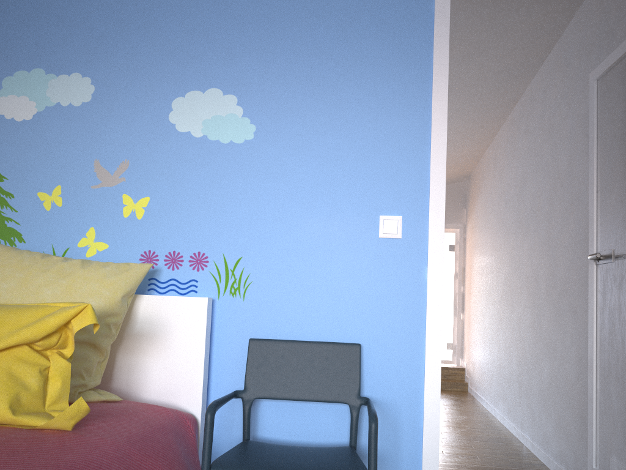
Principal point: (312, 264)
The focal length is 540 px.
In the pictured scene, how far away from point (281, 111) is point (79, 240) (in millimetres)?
916

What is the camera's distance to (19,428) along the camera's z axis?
51.4 inches

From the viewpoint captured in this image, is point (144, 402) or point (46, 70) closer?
point (144, 402)

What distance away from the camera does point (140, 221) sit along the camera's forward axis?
205 cm

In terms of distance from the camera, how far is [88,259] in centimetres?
207

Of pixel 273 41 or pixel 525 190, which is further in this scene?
pixel 525 190

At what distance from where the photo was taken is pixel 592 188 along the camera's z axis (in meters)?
2.76

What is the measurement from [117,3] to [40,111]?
0.52 meters

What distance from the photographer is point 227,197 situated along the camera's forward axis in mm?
2019

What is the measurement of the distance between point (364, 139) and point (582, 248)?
207 cm

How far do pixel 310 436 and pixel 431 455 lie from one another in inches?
16.5

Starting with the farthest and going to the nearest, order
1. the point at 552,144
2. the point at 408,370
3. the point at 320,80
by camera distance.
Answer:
the point at 552,144
the point at 320,80
the point at 408,370

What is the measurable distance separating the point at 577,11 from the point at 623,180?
1.76 metres

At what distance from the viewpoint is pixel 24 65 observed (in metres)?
2.17

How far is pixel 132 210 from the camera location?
2061 mm

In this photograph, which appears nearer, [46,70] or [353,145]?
[353,145]

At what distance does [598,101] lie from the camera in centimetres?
275

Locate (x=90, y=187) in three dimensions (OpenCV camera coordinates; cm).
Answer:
(-86, -30, 209)

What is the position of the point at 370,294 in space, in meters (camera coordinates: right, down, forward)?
(0.20, 0.10, 1.92)

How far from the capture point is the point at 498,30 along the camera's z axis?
3666 millimetres

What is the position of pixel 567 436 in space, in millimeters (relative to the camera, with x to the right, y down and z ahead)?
(1659, 1121, 3535)

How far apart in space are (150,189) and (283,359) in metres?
0.82

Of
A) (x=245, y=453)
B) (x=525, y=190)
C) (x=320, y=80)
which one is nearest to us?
(x=245, y=453)
